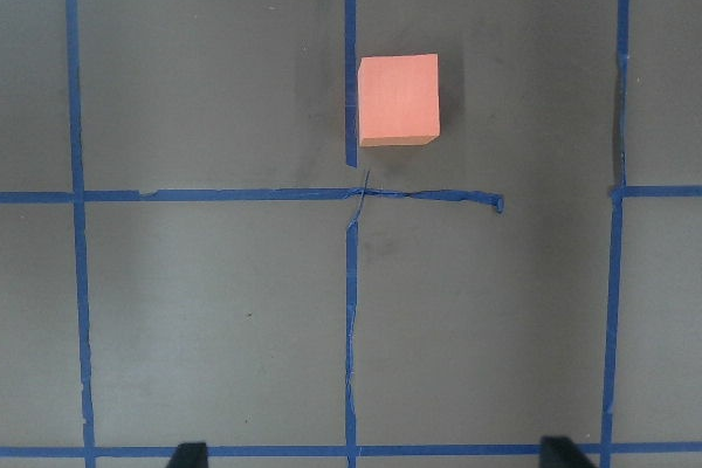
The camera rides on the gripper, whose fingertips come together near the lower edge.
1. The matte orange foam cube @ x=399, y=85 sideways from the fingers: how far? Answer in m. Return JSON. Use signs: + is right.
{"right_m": 0.039}
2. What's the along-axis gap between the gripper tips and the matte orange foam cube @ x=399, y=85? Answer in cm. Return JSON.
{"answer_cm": 27.3}
